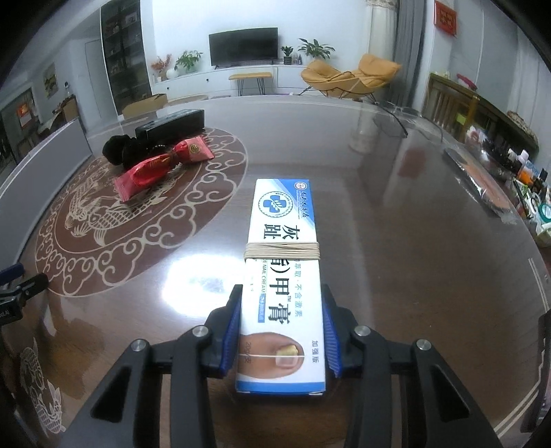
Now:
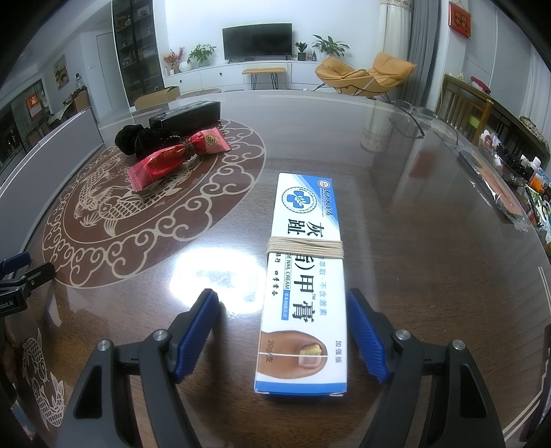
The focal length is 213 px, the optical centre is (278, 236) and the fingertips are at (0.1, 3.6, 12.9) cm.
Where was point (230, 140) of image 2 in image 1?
[214, 148]
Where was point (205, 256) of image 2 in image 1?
[190, 263]
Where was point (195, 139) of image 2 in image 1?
[179, 148]
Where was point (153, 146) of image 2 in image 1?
[139, 157]
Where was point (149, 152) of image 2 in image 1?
[135, 162]
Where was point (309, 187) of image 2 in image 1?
[285, 191]
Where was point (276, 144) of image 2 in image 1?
[259, 150]
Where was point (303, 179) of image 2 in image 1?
[280, 183]
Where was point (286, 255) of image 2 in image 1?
[262, 259]
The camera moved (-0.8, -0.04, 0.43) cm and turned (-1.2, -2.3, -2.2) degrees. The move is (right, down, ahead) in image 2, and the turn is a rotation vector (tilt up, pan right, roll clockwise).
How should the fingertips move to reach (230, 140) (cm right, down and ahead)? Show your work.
Match in image 1: (214, 148)
Lens distortion: small
Without the rotation = (214, 148) rotated by (1.2, 2.3, 2.2) degrees = (226, 141)
Shift in x = 226 − 230 = -4 px, too small to triangulate
Depth by eye ≈ 24.7 cm
Right of the camera ≈ -6.1 cm
Down from the camera ≈ -12.2 cm
Offset = (right, down, depth) − fingertips = (-6.1, -12.2, 24.7) − (0.1, 3.6, 12.9) = (-6.2, -15.8, 11.8) cm
Between the fingers? no
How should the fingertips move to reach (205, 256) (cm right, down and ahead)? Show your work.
Match in image 1: (190, 263)
Lens distortion: small
Without the rotation = (190, 263) rotated by (1.2, 2.3, 2.2) degrees = (199, 255)
Shift in x = 199 − 205 = -6 px, too small to triangulate
Depth by eye ≈ 14.1 cm
Right of the camera ≈ -5.1 cm
Down from the camera ≈ 1.4 cm
Offset = (right, down, depth) − fingertips = (-5.1, 1.4, 14.1) − (0.1, 3.6, 12.9) = (-5.2, -2.2, 1.2) cm
Between the fingers? no
